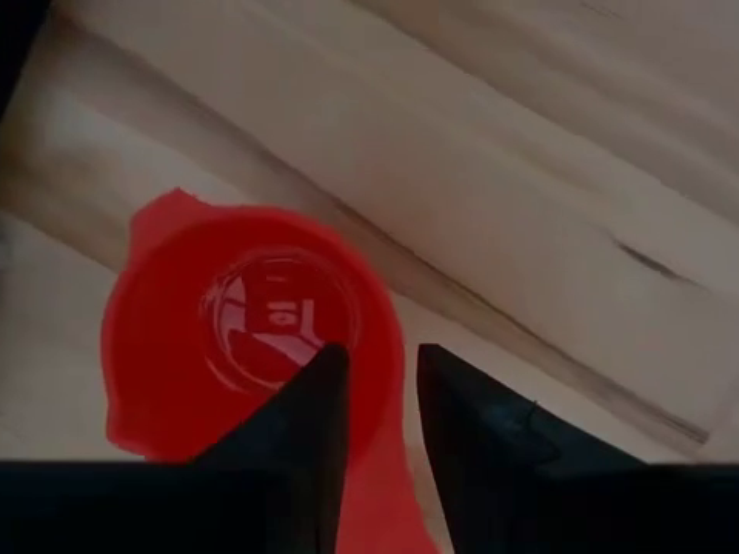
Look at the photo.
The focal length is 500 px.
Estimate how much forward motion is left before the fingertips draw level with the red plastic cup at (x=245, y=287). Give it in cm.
4.7
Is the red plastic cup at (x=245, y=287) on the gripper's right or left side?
left
